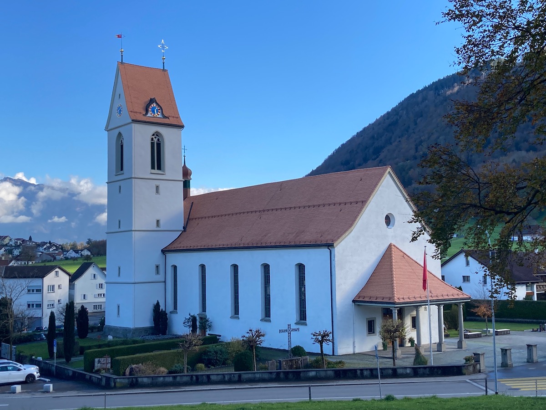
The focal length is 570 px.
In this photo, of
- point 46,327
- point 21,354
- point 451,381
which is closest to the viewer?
point 451,381

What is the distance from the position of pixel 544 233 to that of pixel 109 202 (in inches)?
1564

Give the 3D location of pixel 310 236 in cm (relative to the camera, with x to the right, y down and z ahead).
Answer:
(236, 196, 3538)

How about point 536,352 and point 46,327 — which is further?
point 46,327

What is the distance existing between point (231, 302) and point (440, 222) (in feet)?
85.4

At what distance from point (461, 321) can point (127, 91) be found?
1243 inches

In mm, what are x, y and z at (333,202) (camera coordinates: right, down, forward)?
(3926, -163, 37156)

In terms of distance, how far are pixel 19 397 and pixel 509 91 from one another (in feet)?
78.0

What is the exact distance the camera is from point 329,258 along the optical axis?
33656 mm

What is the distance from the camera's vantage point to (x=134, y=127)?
46688 millimetres

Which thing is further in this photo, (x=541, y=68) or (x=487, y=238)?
(x=487, y=238)

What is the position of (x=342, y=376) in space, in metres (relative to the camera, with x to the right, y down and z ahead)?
(3.23, 7.97, 26.55)

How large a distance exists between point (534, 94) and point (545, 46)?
1141 mm

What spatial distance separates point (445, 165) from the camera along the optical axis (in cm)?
1623

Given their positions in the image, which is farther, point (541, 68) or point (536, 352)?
point (536, 352)

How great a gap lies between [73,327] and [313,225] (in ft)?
55.5

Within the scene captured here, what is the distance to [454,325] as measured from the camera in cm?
4472

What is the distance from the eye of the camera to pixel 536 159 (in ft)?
50.3

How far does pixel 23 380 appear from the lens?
1212 inches

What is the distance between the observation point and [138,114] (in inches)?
1858

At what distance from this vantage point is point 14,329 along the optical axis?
49281 mm

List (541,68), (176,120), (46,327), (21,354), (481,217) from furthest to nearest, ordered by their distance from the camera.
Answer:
(46,327), (176,120), (21,354), (481,217), (541,68)

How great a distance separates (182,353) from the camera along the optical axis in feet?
105
